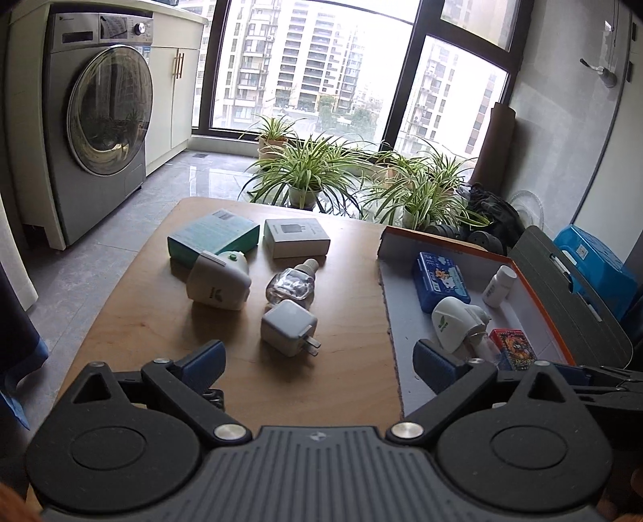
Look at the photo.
how far away is the spot at (353, 423) from the camera in this shot
(Unit: m) Format: JSON
Answer:
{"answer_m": 0.22}
The spot at (512, 90) or the spot at (398, 237): which one is farther away from the camera? Format: JSON
Answer:
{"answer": "spot at (512, 90)"}
Which is nearer to the camera, would you say: the spot at (455, 213) or the spot at (502, 178)? Format: JSON
Answer:
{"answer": "spot at (455, 213)"}
Compare the spot at (388, 27) with the spot at (199, 135): which one is closer to the camera? Format: JSON
Answer:
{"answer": "spot at (388, 27)"}
